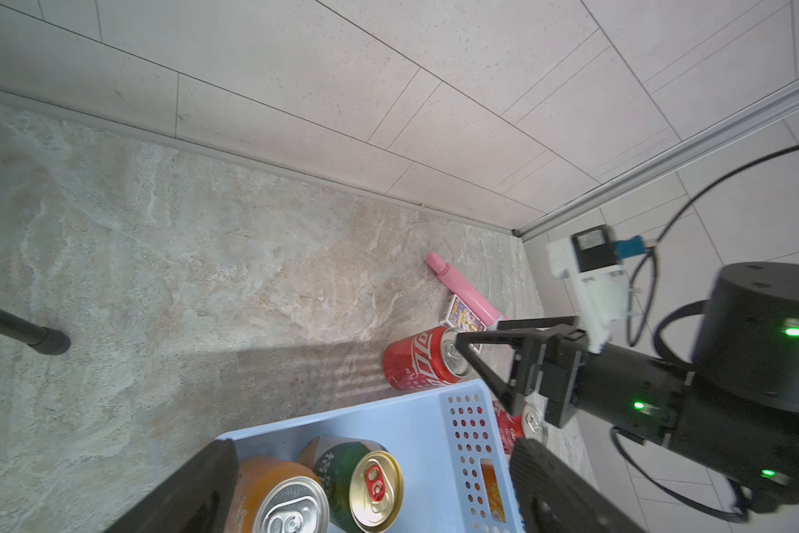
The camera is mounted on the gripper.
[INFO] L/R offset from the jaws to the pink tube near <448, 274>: Right by 12.5 cm.
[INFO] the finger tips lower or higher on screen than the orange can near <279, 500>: Higher.
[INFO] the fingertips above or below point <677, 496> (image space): Above.
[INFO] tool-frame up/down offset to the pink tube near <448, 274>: Down by 13.6 cm.
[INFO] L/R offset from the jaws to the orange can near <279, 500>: Left by 6.3 cm.
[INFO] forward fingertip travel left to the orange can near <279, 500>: 5.2 cm.
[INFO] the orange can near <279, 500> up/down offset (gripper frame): Down by 12.2 cm.
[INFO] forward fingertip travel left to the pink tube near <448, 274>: 39.6 cm.
